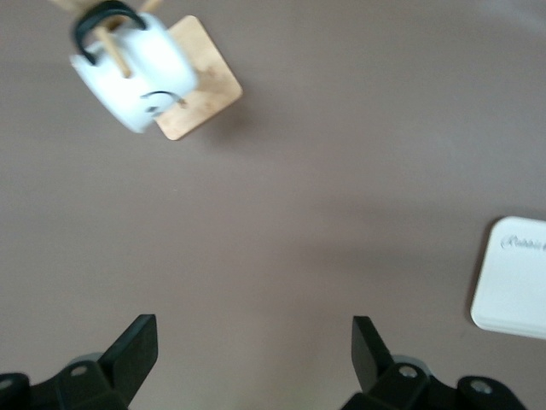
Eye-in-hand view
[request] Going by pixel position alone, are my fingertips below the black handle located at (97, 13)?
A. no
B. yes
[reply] B.
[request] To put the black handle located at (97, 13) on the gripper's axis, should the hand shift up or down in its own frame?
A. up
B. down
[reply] A.
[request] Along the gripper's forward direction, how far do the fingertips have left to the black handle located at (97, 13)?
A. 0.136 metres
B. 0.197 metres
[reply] A.
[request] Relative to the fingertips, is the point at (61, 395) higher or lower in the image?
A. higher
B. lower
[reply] B.
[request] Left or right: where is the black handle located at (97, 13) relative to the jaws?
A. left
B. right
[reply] A.
